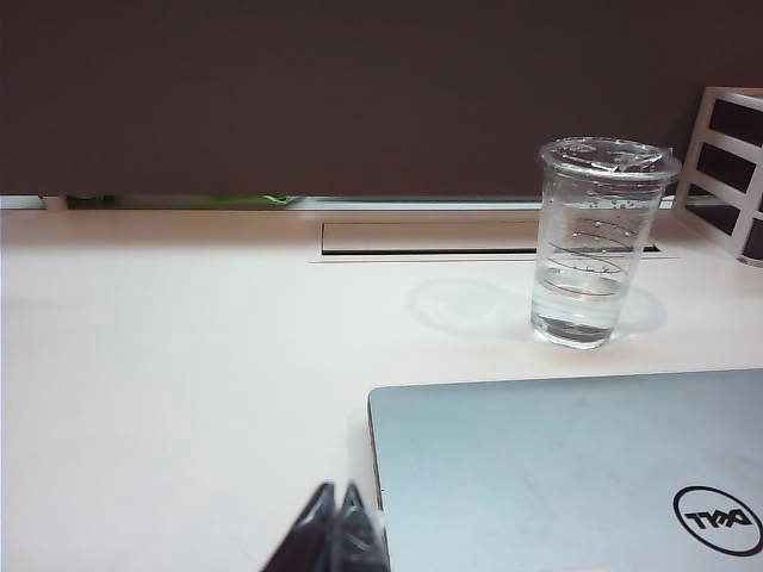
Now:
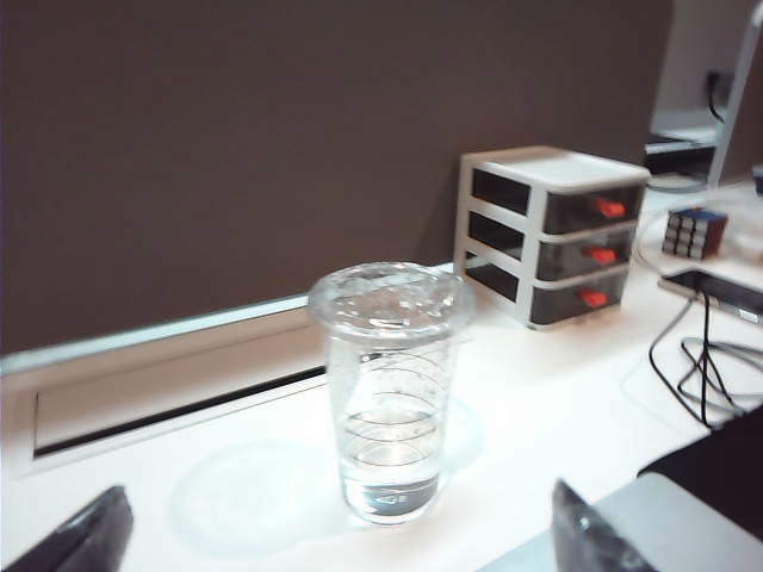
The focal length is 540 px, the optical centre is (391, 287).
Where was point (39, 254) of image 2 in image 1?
[343, 124]
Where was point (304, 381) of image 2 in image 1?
[514, 255]
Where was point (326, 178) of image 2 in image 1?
[568, 93]
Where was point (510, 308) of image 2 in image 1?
[725, 241]
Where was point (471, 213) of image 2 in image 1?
[704, 145]
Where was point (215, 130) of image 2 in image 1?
[485, 40]
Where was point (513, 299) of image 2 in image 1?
[729, 232]
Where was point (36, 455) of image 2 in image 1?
[322, 254]
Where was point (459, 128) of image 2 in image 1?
[711, 60]
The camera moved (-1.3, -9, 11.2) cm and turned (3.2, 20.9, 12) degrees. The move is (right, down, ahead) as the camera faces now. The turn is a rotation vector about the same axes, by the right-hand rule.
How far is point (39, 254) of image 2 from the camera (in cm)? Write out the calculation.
Same point in image 1: (343, 124)
Lens distortion: small
With the camera's turn undone = (343, 124) rotated by (-3.2, -20.9, -12) degrees = (97, 176)
Parallax in y = 176 - 254 = -78 px
Pixels from centre = 176 - 287 = -111 px
Depth = (focal length * move down - pixels from centre * move ahead) / parallax = (540 * (-9) - (-111) * 11.2) / (-78) = (-4860 - (-1243.2)) / (-78) = -3616.8 / (-78) = 46.4 cm
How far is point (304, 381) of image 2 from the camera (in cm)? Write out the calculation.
Same point in image 1: (514, 255)
Lens distortion: small
With the camera's turn undone = (514, 255) rotated by (-3.2, -20.9, -12) degrees = (310, 282)
Parallax in y = 282 - 381 = -99 px
Pixels from centre = 282 - 287 = -5 px
Depth = (focal length * move down - pixels from centre * move ahead) / parallax = (540 * (-9) - (-5) * 11.2) / (-99) = (-4860 - (-56)) / (-99) = -4804 / (-99) = 48.5 cm
